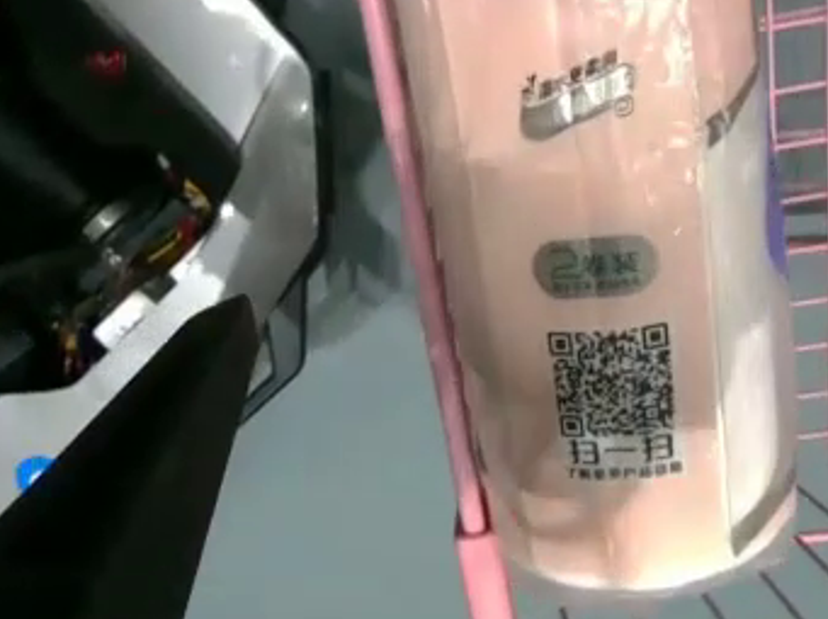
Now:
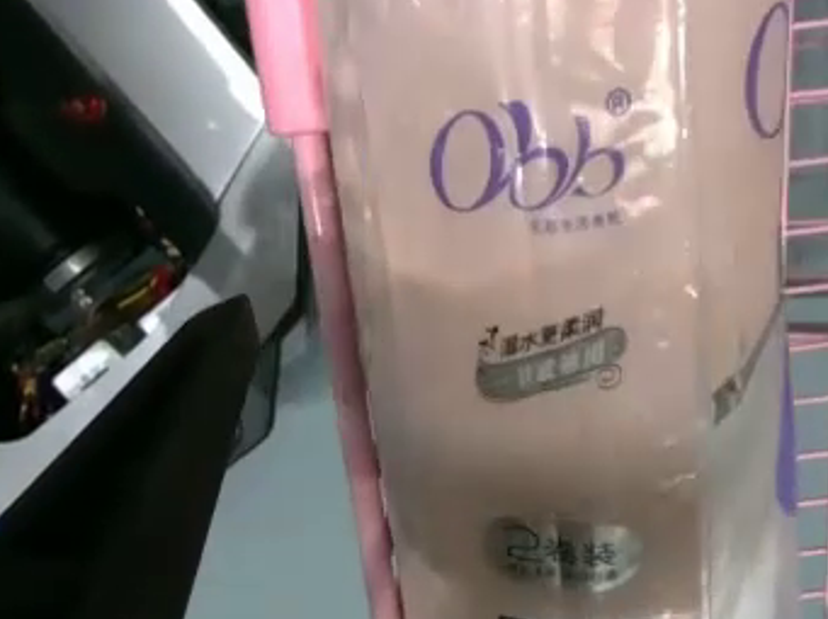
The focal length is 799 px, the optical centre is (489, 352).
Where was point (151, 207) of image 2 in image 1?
[175, 156]
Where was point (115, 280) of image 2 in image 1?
[142, 236]
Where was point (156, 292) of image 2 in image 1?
[183, 243]
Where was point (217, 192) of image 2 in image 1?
[238, 134]
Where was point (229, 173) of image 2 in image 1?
[250, 111]
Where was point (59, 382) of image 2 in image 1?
[99, 333]
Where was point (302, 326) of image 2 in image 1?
[322, 269]
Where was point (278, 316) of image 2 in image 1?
[300, 259]
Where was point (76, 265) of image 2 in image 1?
[106, 220]
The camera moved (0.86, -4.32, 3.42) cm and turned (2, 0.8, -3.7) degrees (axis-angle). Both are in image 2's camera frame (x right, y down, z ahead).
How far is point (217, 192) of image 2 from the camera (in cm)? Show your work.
Match in image 1: (238, 134)
Lens distortion: small
Without the rotation = (238, 134) rotated by (-2, -0.8, 3.7) degrees = (242, 147)
Parallax in y = 147 − 192 = -45 px
Pixels from centre = 147 − 352 = -205 px
Depth = (focal length × move down − pixels from centre × move ahead) ÷ parallax = (799 × (-4.32) − (-205) × 3.42) ÷ (-45) = (-3451.68 − (-701.1)) ÷ (-45) = -2750.58 ÷ (-45) = 61.1 cm
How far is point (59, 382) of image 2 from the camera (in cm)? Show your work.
Match in image 1: (99, 333)
Lens distortion: small
Without the rotation = (99, 333) rotated by (-2, -0.8, 3.7) degrees = (87, 335)
Parallax in y = 335 − 382 = -47 px
Pixels from centre = 335 − 352 = -17 px
Depth = (focal length × move down − pixels from centre × move ahead) ÷ parallax = (799 × (-4.32) − (-17) × 3.42) ÷ (-47) = (-3451.68 − (-58.14)) ÷ (-47) = -3393.54 ÷ (-47) = 72.2 cm
